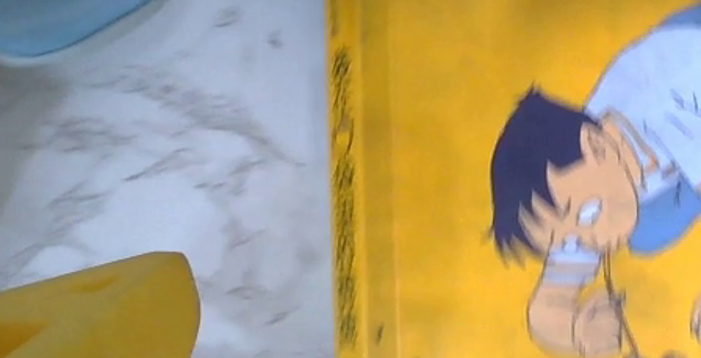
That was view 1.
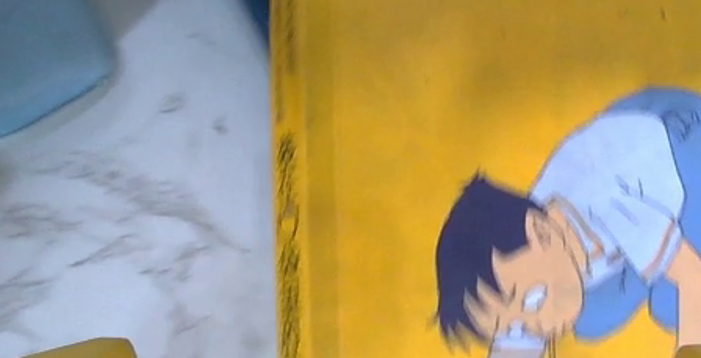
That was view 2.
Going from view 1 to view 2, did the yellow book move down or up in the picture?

down

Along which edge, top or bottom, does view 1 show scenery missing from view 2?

bottom

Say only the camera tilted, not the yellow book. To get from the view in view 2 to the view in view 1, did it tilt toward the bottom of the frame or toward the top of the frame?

toward the bottom of the frame

